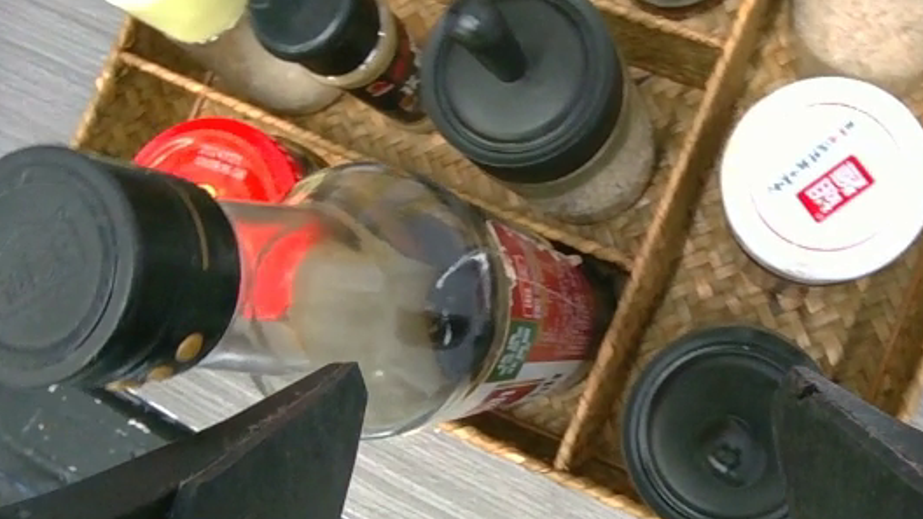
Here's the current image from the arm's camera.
How far is it, along the gripper's heading, from the fingertips to the black lid?
[a] 0.06 meters [b] 0.01 meters [c] 0.04 meters [d] 0.02 meters
-> d
How far forward along the tool axis does the white-lidded jar sit relative to the gripper's fingertips?
[a] 0.09 meters [b] 0.13 meters
-> a
Looking at the gripper, is the white-lidded jar off to its left or its right?
[a] left [b] right
-> b
What's the horizontal offset of the black lid from the tool tip in this view?
[a] right by 0.04 meters [b] left by 0.04 meters
-> a
